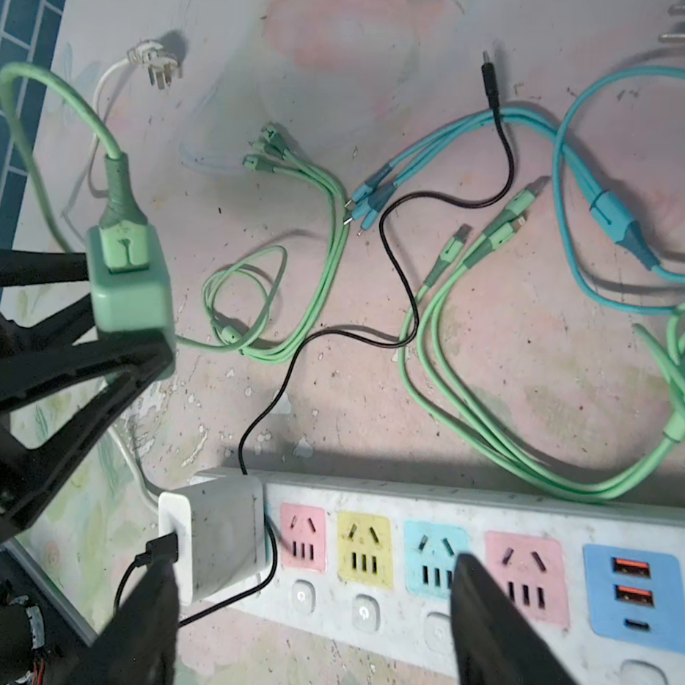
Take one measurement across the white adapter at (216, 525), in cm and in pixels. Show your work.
Physical span ≈ 5.9 cm
Opposite edges: (202, 481), (235, 584)
Span in pixels = √((235 - 202)² + (584 - 481)²) = 108 px
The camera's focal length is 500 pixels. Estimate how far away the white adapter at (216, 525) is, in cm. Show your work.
Distance from the camera = focal length × physical span / span in pixels = 500 × 5.9 / 108 = 27.3 cm
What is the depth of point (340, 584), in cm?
27.9
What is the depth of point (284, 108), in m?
0.39
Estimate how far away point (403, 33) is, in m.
0.34
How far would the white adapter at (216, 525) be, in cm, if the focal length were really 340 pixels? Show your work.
Distance from the camera = focal length × physical span / span in pixels = 340 × 5.9 / 108 = 18.6 cm
